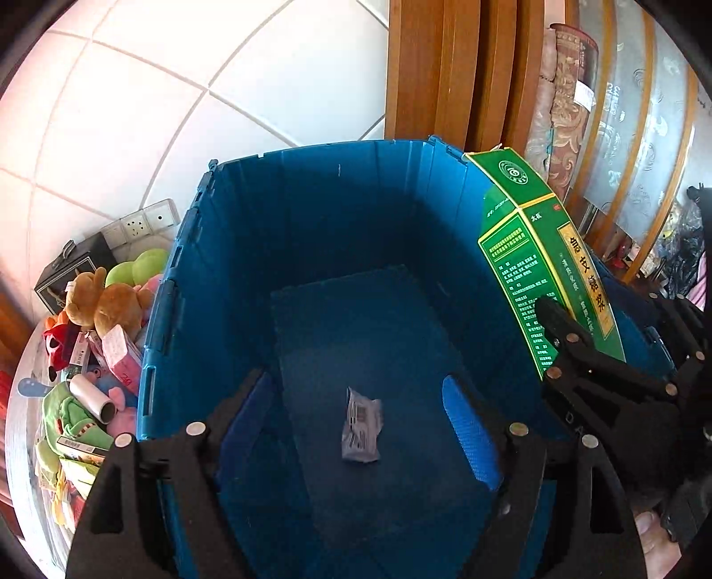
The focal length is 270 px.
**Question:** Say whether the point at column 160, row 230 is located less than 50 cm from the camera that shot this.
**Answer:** Nope

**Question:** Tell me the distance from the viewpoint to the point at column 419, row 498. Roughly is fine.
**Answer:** Approx. 30 cm

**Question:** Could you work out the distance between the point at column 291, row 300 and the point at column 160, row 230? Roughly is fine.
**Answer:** Approx. 45 cm

